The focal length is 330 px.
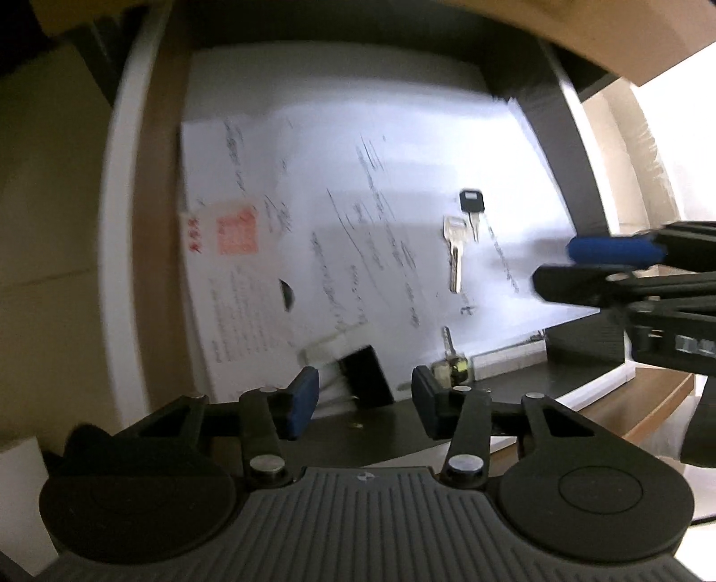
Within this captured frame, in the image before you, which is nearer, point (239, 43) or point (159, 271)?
point (159, 271)

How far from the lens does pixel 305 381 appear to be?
120mm

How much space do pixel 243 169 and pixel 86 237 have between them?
0.804 feet

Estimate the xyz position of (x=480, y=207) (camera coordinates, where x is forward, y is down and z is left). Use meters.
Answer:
(0.261, -0.070, -0.094)

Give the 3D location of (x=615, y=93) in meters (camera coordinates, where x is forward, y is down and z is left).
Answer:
(0.537, -0.485, -0.607)

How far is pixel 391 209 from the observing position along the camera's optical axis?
0.24 metres

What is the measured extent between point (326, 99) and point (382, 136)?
0.183ft

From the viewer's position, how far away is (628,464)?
0.159ft

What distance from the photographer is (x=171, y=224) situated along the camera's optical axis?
18.0 cm

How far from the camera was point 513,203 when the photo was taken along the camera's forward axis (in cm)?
27.0

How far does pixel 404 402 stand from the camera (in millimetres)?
221

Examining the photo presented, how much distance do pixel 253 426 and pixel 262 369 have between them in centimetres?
12.8

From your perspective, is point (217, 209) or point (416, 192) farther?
point (416, 192)

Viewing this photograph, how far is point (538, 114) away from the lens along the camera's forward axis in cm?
24.1

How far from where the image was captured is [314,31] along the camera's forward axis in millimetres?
227

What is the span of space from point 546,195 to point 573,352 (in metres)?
0.14

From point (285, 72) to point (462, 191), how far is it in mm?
179

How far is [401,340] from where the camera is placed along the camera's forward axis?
233 mm

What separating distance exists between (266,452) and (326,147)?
218mm

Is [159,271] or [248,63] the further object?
[248,63]

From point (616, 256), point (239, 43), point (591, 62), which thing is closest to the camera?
point (616, 256)

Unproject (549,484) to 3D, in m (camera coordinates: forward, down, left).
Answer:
(0.051, 0.038, -0.036)

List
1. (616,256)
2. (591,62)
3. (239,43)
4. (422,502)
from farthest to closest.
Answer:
(239,43)
(591,62)
(616,256)
(422,502)
